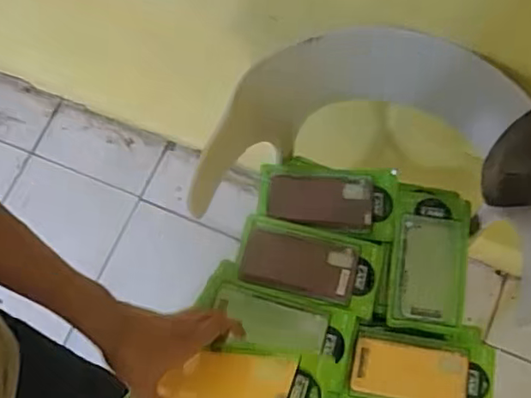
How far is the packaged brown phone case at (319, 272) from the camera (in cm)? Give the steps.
Edges: (240, 244), (377, 283)
Real size ≈ 20.6 cm
Apparent size = √((377 − 240)² + (283 − 244)²) = 142 px
Focal length ≈ 590 px
Distance = focal length × real size ÷ apparent size = 590 × 20.6 ÷ 142 = 85.6 cm
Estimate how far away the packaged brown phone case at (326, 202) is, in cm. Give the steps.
Edges: (261, 187), (392, 211)
Real size ≈ 20.3 cm
Apparent size = √((392 − 261)² + (211 − 187)²) = 133 px
Distance = focal length × real size ÷ apparent size = 590 × 20.3 ÷ 133 = 90.1 cm
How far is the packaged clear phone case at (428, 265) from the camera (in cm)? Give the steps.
Edges: (435, 189), (423, 324)
Real size ≈ 20.5 cm
Apparent size = √((435 − 423)² + (324 − 189)²) = 136 px
Distance = focal length × real size ÷ apparent size = 590 × 20.5 ÷ 136 = 88.9 cm
